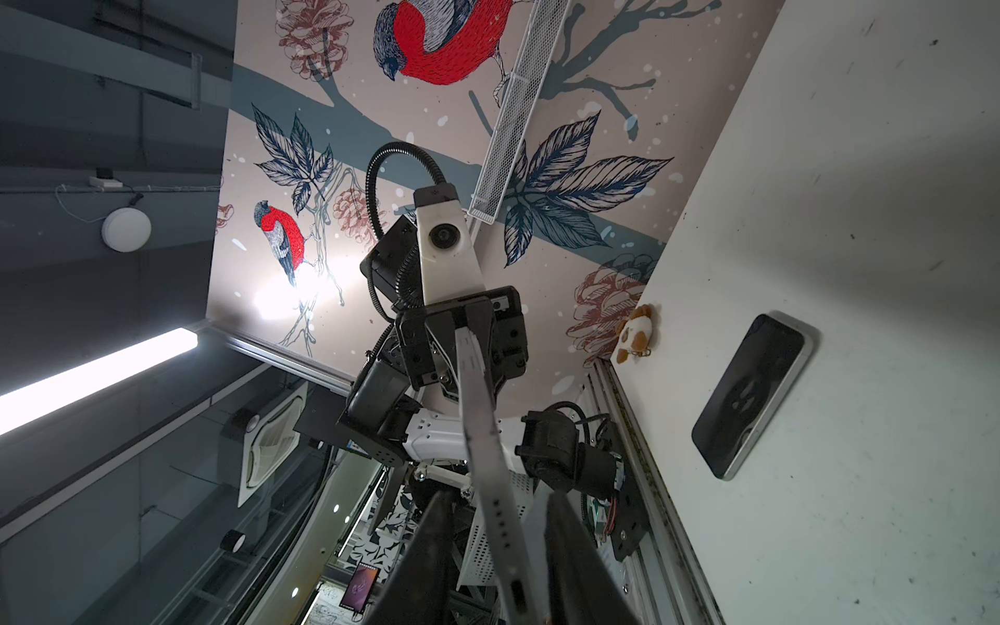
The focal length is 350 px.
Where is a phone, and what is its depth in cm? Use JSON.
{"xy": [776, 348], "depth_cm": 31.3}
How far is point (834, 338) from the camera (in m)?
0.274
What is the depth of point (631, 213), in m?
0.713
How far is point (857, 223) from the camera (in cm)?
29.0
